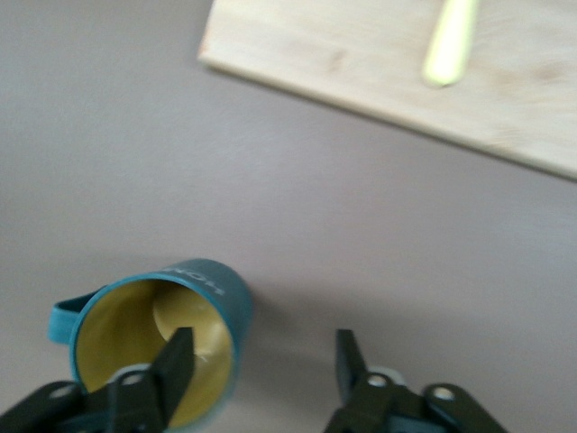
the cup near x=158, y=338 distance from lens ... 259 mm
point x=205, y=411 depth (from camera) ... 184 mm
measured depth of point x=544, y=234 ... 271 mm
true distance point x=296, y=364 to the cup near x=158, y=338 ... 106 mm
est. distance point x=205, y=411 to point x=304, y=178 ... 170 mm
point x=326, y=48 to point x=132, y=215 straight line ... 195 mm
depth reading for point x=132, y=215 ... 272 mm
